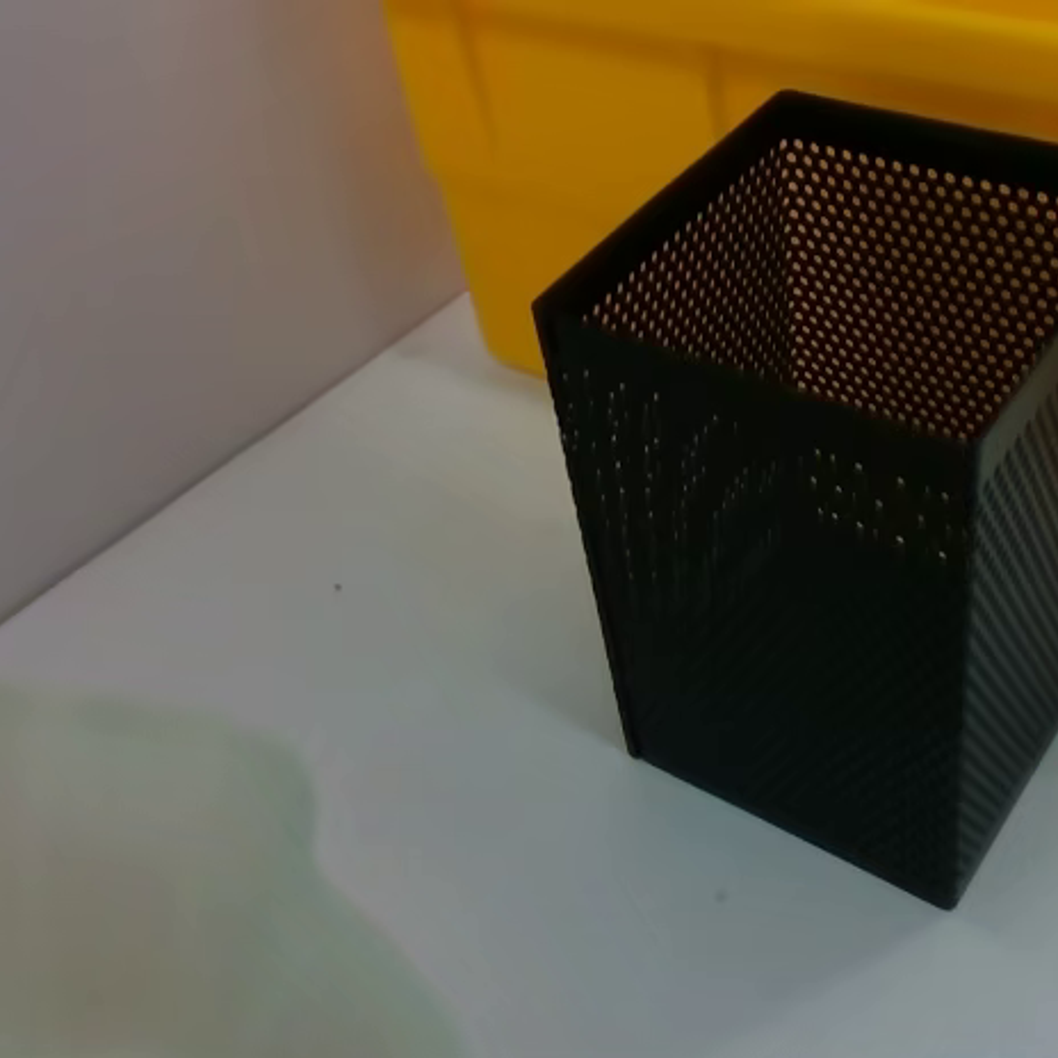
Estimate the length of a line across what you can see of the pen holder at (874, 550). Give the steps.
Real size ≈ 13.3 cm
Edge pixels: (755, 814), (889, 113)
Size in the image = √((889 - 755)² + (814 - 113)²) = 714 px
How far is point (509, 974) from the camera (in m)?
0.259
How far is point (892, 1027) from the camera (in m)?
0.243
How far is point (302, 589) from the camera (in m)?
0.339
